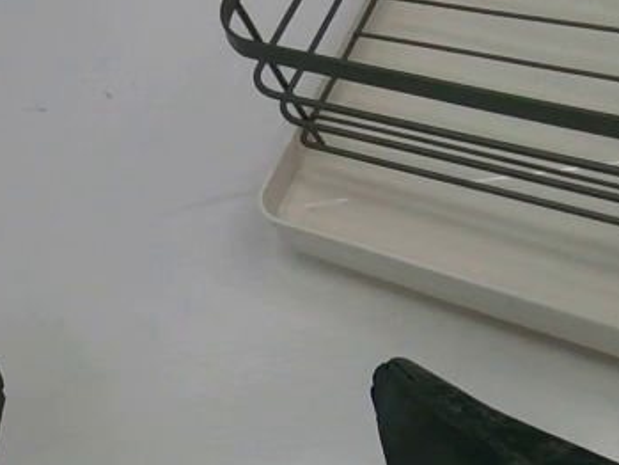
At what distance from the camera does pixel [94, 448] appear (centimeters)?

Estimated at 34.6 centimeters.

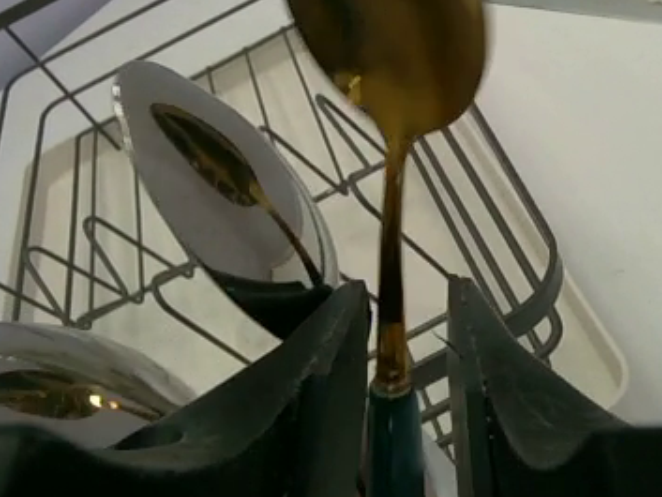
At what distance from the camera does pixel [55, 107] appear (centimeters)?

Estimated at 72.0 centimeters.

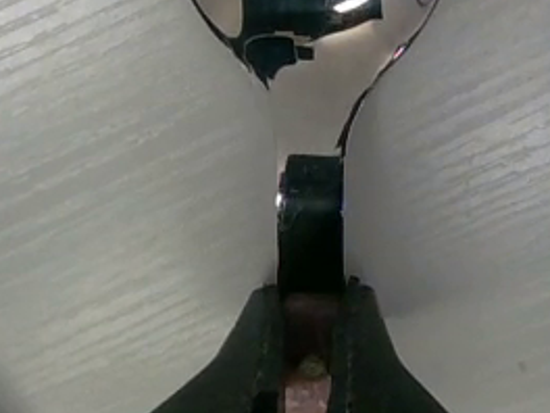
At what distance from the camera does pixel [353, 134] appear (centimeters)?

Estimated at 13.3 centimeters.

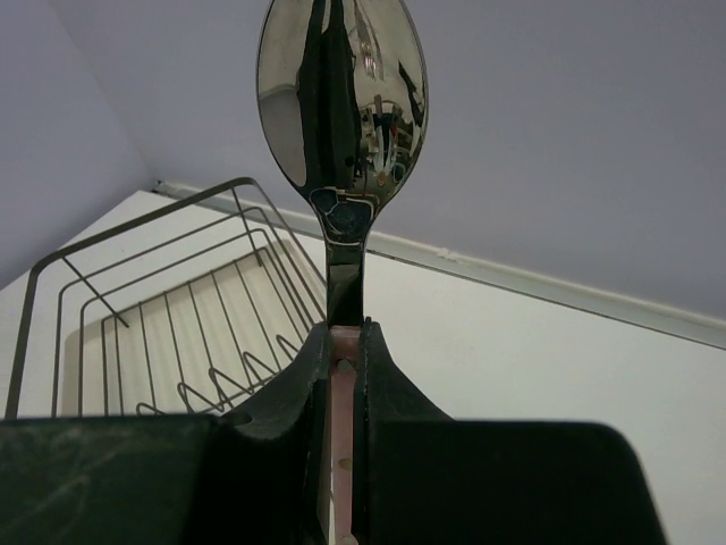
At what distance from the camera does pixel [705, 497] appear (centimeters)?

Estimated at 33.0 centimeters.

